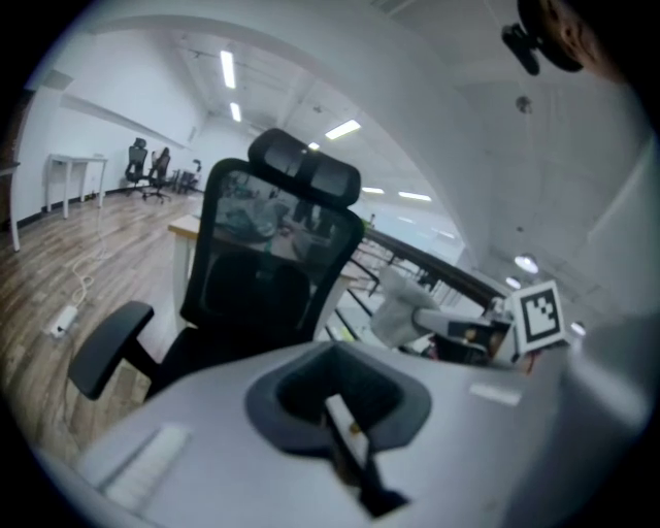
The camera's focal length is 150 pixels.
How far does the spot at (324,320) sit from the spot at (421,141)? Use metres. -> roughly 2.117 m
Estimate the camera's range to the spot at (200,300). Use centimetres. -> roughly 37.3 cm
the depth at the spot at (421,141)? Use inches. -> roughly 53.7 in
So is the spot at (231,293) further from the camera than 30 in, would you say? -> no
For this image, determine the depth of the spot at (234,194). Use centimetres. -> roughly 37.4 cm
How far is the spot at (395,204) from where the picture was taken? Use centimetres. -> roughly 551.1 cm
